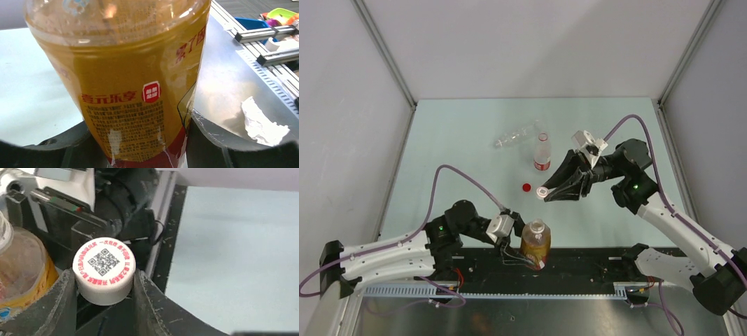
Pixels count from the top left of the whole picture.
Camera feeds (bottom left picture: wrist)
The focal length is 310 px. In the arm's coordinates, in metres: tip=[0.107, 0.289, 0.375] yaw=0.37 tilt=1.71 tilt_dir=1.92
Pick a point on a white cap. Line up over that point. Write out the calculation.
White cap: pixel (106, 270)
Where the gripper would land: (105, 275)
Offset right in the picture ≈ 0.002 m
Offset up in the picture ≈ -0.007 m
Picture right, in the arm's axes = (cos(yaw), sin(yaw)) = (cos(0.37), sin(0.37)) = (0.932, 0.362)
Picture up, in the arm's axes = (-sin(yaw), cos(yaw)) = (-0.362, 0.932)
Move = offset right × picture right + offset up × picture up = 0.002 × (0.932, 0.362) + (-0.007) × (-0.362, 0.932) = (0.004, -0.006) m
New position = tip + move = (0.107, 0.289) + (0.004, -0.006) = (0.111, 0.283) m
Distance to move = √(0.004² + (-0.006)²) = 0.007 m
Lined up to begin with (within 0.02 m)? 0.007 < 0.02, so yes
